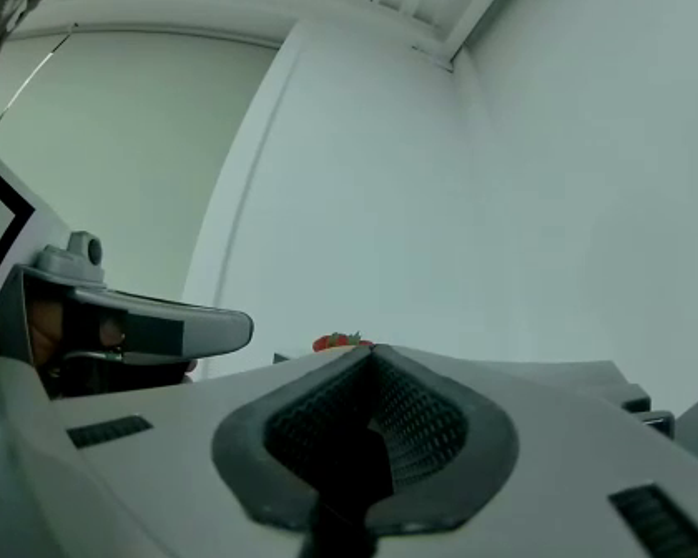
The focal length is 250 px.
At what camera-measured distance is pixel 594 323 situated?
0.529 metres

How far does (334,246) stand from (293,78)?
0.813 m

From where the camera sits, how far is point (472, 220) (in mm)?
945

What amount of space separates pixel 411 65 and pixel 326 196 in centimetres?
107.2

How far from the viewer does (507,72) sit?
0.791m

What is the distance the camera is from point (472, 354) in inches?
32.42

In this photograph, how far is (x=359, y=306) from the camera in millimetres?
783

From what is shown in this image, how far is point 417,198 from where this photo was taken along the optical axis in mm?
909

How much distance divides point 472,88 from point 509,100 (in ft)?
0.960

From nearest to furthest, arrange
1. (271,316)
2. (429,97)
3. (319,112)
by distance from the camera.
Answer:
1. (271,316)
2. (319,112)
3. (429,97)

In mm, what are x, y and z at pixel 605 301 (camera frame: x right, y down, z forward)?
(692, 99, 499)

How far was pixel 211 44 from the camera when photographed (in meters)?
1.087

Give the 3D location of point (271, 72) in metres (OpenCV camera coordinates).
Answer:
(-0.379, -0.905, 0.884)

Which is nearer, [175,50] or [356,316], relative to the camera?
[356,316]

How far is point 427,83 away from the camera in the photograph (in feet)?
3.573

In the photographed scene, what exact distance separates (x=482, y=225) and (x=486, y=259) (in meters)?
0.154

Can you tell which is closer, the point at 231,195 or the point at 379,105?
the point at 231,195

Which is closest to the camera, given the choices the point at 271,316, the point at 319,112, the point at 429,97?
the point at 271,316

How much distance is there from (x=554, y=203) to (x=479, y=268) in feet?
1.203

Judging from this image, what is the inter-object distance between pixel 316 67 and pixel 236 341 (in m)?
1.314

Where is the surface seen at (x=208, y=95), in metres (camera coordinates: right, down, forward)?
(-0.783, -0.926, 1.040)

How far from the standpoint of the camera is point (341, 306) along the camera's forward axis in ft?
2.531
